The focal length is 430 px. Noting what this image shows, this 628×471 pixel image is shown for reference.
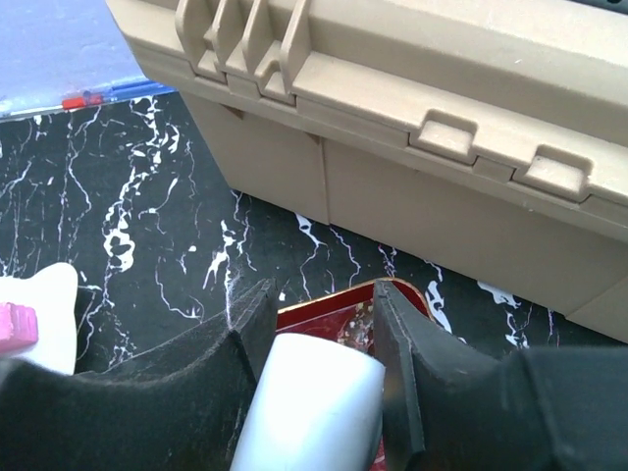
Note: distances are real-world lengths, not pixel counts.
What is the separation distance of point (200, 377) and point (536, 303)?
0.31 metres

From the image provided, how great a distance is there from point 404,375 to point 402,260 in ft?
0.93

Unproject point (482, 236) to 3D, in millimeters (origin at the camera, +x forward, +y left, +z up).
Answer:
(271, -110, -1)

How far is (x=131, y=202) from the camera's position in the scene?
399mm

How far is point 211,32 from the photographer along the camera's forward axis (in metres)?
0.20

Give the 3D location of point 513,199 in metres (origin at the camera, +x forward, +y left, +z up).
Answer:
(0.193, -0.094, 0.017)

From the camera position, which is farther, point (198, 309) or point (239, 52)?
point (198, 309)

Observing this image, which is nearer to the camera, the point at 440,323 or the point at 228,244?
the point at 440,323

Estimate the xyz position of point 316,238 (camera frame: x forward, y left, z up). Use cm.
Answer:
(36.9, -0.3, -0.3)

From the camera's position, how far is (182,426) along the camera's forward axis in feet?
0.20

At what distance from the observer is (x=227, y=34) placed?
20.2cm

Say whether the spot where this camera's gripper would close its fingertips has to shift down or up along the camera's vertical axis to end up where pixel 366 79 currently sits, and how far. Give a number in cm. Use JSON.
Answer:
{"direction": "up", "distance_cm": 9.0}

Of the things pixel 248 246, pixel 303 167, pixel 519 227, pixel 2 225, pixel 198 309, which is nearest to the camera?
pixel 519 227

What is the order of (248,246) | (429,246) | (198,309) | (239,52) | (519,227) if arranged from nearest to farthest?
(239,52)
(519,227)
(429,246)
(198,309)
(248,246)

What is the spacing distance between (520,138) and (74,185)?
1.288ft

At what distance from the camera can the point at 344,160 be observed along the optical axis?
26.7 cm

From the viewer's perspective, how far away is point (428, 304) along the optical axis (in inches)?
13.12

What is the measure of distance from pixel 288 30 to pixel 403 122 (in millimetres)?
63

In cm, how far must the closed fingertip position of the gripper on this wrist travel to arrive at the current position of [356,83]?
10.0

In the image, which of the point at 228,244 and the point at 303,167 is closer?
the point at 303,167

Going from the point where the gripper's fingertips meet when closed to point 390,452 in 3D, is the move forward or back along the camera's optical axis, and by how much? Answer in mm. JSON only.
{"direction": "back", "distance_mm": 50}

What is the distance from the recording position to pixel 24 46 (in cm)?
43.0

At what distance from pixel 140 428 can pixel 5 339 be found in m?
0.33

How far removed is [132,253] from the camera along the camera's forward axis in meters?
0.37

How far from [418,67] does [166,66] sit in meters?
0.13

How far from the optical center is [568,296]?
28.3 cm

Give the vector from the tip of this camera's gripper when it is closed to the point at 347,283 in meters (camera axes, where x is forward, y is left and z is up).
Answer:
(0.198, -0.025, -0.020)
